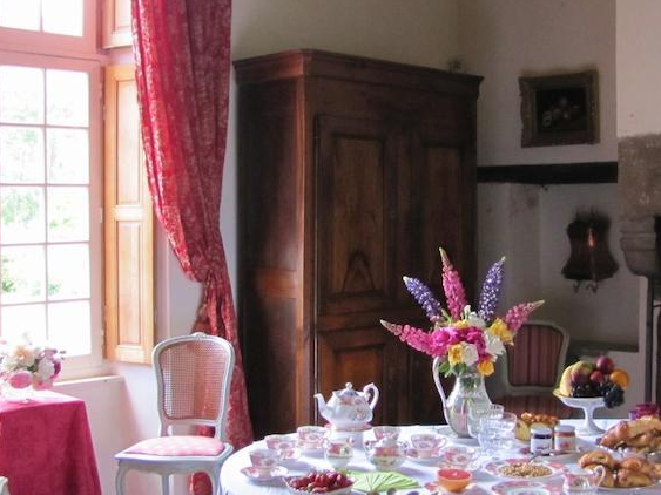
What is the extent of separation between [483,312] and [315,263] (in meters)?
1.88

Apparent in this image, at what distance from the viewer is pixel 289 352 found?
5.03 m

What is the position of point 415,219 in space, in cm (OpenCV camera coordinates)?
(45, -15, 546)

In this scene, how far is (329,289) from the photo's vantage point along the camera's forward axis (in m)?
5.03

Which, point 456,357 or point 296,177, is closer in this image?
point 456,357

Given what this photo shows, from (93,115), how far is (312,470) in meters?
2.72

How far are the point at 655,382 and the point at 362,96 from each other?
6.56ft

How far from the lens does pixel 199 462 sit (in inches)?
168

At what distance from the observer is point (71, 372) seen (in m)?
5.06

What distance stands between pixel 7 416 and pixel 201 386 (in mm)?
893

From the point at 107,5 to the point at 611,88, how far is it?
2.72 metres

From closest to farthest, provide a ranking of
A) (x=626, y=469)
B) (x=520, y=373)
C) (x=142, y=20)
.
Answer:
(x=626, y=469), (x=142, y=20), (x=520, y=373)

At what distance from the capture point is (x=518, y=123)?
6.02 m

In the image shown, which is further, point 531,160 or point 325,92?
point 531,160

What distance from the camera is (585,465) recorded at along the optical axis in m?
2.75

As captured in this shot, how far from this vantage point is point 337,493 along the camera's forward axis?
8.72ft

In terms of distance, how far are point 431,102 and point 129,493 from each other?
254 centimetres

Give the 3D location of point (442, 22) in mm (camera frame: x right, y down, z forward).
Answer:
(686, -1379, 6304)

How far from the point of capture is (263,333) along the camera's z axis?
205 inches

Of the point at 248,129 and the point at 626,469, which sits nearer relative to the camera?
the point at 626,469

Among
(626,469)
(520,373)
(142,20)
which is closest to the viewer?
(626,469)

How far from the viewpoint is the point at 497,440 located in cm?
311

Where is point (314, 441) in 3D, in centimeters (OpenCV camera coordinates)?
(-5, 61, 320)
